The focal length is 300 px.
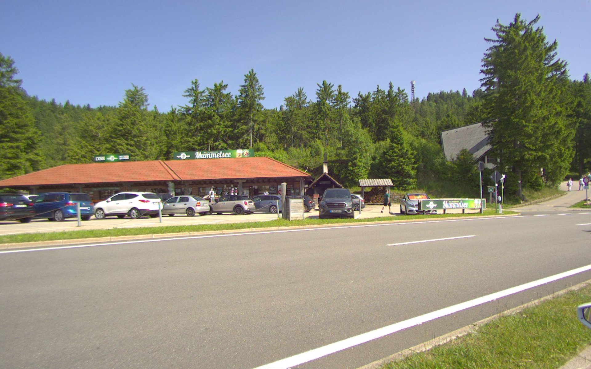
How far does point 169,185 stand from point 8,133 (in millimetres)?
27817

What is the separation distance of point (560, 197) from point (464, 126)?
36.7 m

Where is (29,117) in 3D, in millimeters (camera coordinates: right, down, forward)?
(-42735, -10691, 48340)

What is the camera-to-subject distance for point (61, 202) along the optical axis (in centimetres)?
1714

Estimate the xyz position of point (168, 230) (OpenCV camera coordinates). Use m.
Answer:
(-3.76, 1.23, 8.81)

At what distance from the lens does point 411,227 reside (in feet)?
36.4

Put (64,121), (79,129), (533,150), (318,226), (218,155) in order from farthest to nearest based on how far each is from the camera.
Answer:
(64,121) > (79,129) > (218,155) > (533,150) > (318,226)

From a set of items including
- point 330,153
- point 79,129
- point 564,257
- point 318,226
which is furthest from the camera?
point 79,129

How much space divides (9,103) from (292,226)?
190ft

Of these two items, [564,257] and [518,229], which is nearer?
[564,257]

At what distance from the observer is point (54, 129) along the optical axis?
65.6 m

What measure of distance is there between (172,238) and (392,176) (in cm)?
3336

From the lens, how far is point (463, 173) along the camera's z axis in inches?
1501

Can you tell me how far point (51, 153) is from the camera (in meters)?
63.6

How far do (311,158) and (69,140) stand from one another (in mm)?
46275

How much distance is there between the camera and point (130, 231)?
8.46 m

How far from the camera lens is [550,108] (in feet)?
109

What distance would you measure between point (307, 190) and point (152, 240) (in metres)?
29.8

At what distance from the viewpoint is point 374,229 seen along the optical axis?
10172 mm

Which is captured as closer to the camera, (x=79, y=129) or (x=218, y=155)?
(x=218, y=155)

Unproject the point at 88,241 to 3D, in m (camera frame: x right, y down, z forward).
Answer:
(-5.29, 1.34, 7.65)

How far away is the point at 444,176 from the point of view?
38.4 metres

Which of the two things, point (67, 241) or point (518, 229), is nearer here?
point (67, 241)
